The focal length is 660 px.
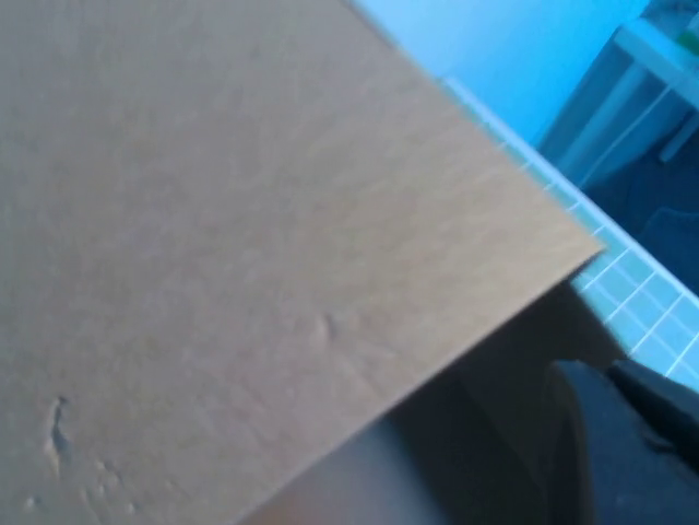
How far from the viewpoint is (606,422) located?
0.08 metres

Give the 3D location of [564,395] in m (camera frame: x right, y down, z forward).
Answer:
(0.035, 0.019, 0.104)

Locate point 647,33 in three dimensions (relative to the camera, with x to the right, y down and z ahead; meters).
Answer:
(0.376, -0.294, 0.823)

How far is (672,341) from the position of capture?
60.8 cm

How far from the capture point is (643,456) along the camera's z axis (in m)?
0.07

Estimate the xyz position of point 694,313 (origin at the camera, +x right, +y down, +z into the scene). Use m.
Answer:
(0.336, 0.040, 0.638)

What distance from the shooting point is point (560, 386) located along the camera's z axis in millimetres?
107

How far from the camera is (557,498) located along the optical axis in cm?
10.5

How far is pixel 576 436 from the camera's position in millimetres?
96

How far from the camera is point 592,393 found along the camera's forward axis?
0.09m

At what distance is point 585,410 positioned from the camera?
8.9cm

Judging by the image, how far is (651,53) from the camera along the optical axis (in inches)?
32.14
